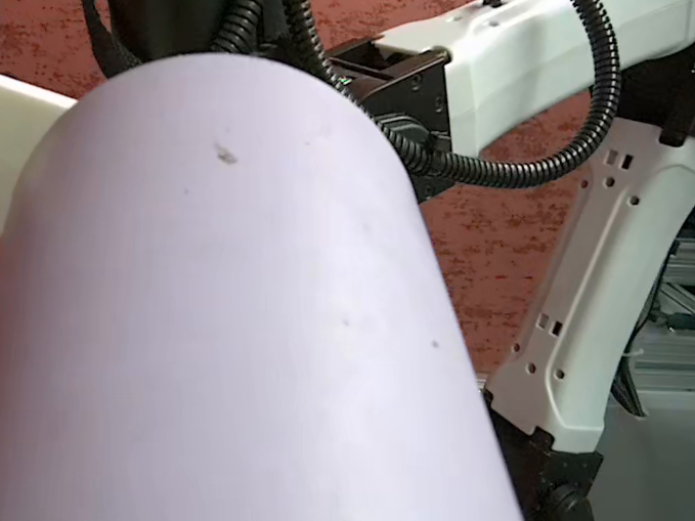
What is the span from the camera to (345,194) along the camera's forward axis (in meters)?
0.094

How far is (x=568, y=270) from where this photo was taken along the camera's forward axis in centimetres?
45.6

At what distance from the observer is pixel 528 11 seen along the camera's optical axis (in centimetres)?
33.0

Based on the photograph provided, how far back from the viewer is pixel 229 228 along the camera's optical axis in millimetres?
81

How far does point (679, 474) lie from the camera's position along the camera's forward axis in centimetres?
74.2

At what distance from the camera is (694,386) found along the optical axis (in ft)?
2.996

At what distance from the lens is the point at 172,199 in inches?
3.30

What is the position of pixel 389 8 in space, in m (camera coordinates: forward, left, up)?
(0.696, -0.036, 0.235)

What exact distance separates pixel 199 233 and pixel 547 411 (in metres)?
0.401

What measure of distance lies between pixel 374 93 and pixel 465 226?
1.746 feet

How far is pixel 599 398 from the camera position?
45.5 centimetres

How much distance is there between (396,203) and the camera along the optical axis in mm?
103

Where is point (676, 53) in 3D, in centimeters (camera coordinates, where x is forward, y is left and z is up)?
(41.0, -17.5, 10.7)

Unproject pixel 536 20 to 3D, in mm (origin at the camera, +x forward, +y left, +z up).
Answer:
(329, -83, 102)

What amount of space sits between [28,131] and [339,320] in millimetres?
124
